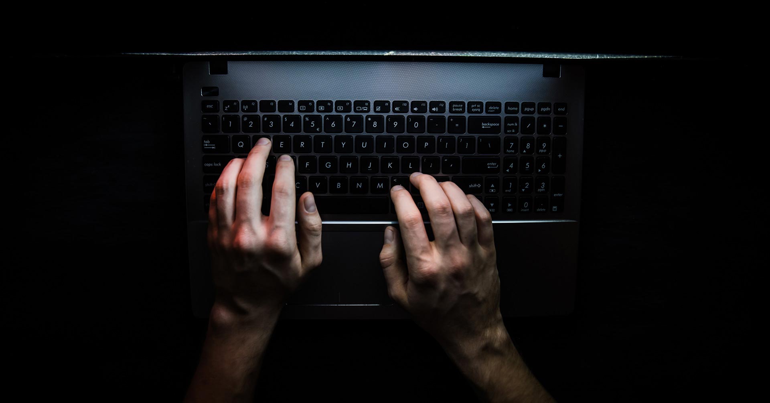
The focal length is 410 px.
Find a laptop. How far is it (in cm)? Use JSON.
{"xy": [379, 153], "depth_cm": 39.2}
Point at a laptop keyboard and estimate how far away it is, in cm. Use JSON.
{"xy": [397, 148], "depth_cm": 39.2}
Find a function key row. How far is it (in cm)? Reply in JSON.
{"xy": [382, 106], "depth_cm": 38.8}
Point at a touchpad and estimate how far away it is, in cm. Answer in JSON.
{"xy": [346, 272], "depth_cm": 40.0}
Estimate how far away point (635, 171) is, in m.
0.419
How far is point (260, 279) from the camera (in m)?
0.366
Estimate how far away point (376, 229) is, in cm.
39.3
